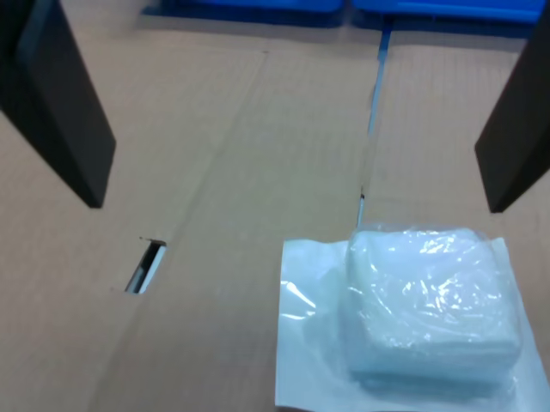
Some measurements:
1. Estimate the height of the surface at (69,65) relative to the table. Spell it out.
One hundred fifteen millimetres
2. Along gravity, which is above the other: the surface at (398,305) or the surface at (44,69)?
The surface at (44,69)
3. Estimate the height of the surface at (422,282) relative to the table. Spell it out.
Twenty-seven millimetres
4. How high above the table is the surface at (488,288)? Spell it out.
Twenty-seven millimetres
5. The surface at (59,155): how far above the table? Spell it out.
One hundred three millimetres
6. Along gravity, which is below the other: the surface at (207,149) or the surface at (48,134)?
The surface at (207,149)
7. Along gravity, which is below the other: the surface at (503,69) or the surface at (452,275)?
The surface at (503,69)
